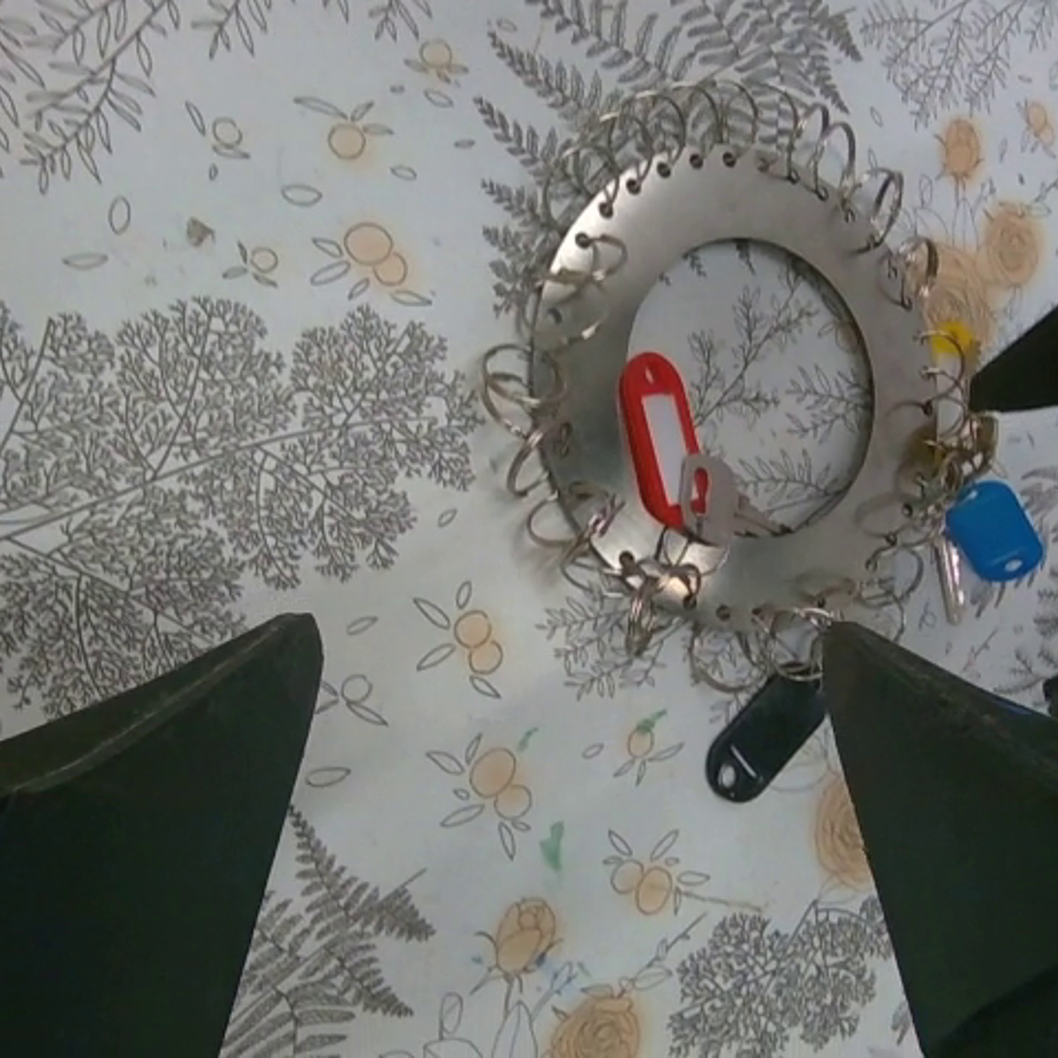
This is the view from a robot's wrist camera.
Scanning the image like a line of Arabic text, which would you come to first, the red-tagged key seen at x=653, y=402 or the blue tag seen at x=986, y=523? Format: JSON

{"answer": "the blue tag"}

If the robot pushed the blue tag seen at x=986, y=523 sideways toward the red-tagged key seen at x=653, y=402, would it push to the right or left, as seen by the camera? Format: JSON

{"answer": "left"}

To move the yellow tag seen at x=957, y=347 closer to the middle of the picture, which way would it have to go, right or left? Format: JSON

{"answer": "left"}

